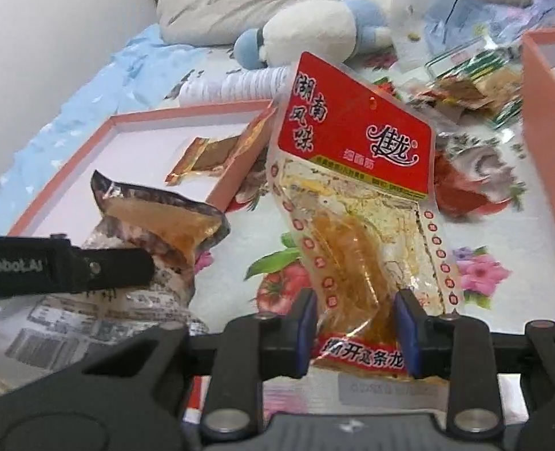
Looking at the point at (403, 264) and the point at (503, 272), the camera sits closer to the point at (403, 264).
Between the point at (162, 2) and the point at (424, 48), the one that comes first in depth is the point at (424, 48).
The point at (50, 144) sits 761 mm from the camera.
